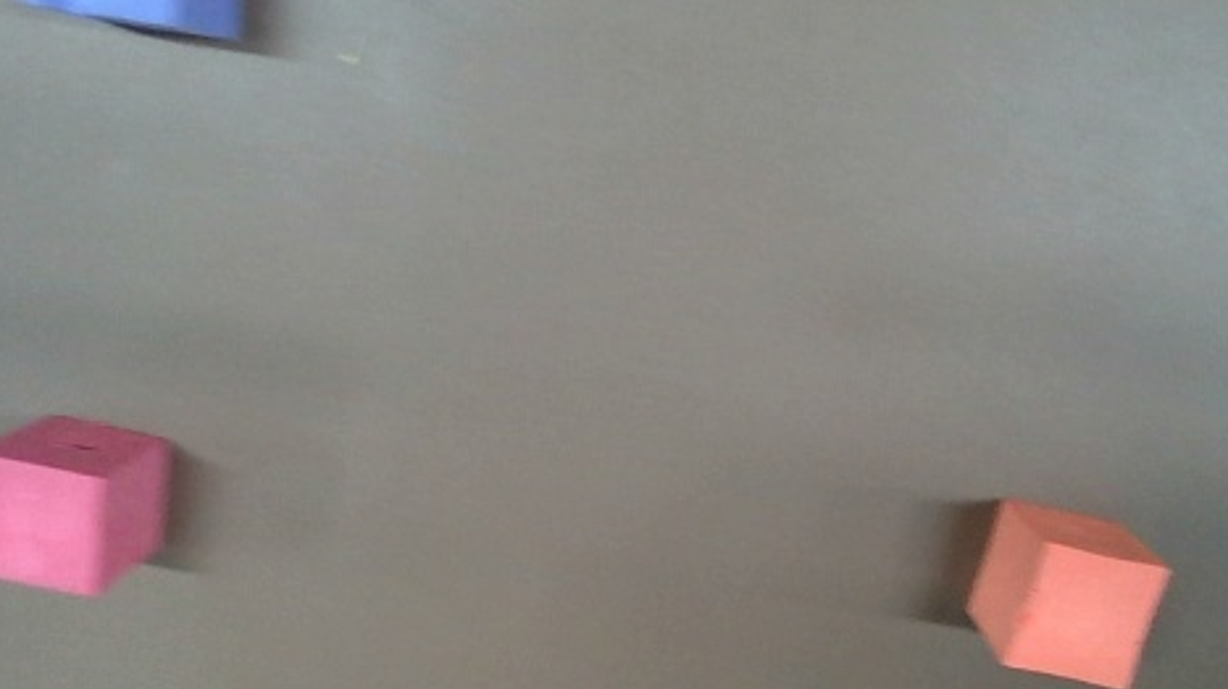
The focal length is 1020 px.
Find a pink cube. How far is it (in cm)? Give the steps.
Location: (61, 500)
Edge pixels: (48, 587), (79, 419)
Apparent size = √((79 − 48)² + (587 − 419)²) = 171 px
Actual size ≈ 8.2 cm
Depth = focal length × actual size ÷ apparent size = 1020 × 8.2 ÷ 171 = 48.9 cm
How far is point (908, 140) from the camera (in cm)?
45.8
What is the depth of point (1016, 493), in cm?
50.1
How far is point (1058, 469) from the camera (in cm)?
49.8
